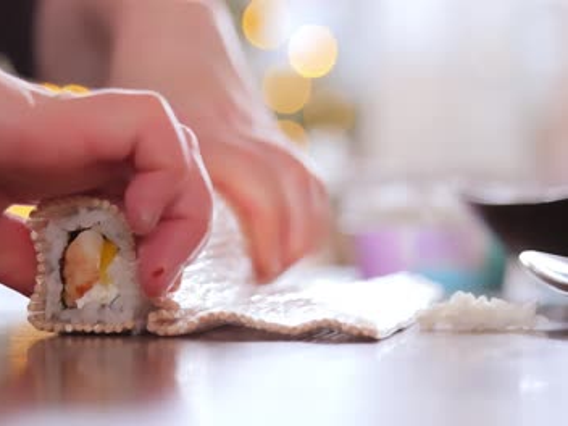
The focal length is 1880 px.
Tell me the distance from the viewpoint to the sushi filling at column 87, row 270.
63.2 centimetres
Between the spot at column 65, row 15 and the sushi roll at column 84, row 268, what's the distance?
30.5 centimetres
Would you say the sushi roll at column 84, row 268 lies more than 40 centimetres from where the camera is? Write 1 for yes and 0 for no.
1
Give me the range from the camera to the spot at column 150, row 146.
59.8 centimetres
